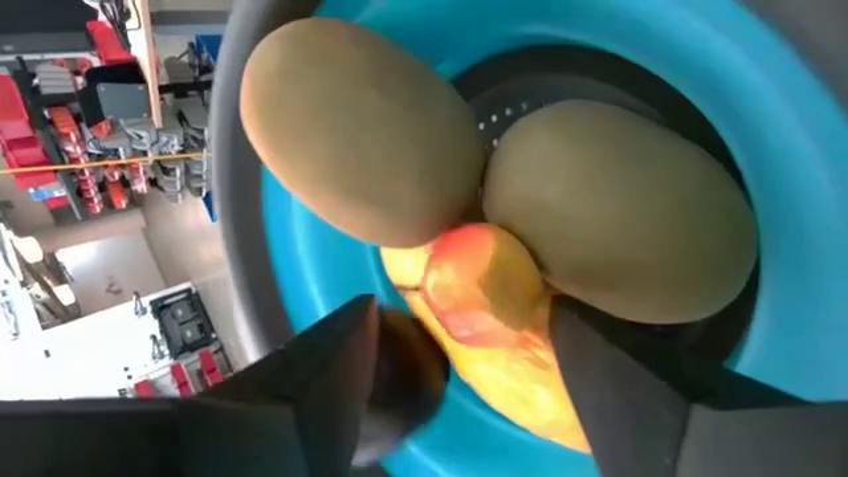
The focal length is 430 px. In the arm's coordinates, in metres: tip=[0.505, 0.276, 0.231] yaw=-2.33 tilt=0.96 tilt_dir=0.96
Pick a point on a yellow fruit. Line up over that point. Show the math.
Yellow fruit: pixel (497, 325)
Going straight down, the gripper lands at: (467, 317)
Error right in the image ≈ 0.007 m
Error up in the image ≈ 0.001 m
Image right, in the arm's axes = (cos(yaw), sin(yaw)) = (cos(-2.33), sin(-2.33)) = (-0.688, -0.725)
Image up, in the arm's axes = (-sin(yaw), cos(yaw)) = (0.725, -0.688)
Move = error right × image right + error up × image up = 0.007 × (-0.688, -0.725) + 0.001 × (0.725, -0.688) = (-0.004, -0.006) m
Goal = tip + move = (0.505, 0.276) + (-0.004, -0.006) = (0.501, 0.270) m
Distance to move = √((-0.004)² + (-0.006)²) = 0.007 m
Lined up before the move (within 0.02 m)? 0.007 < 0.02, so yes
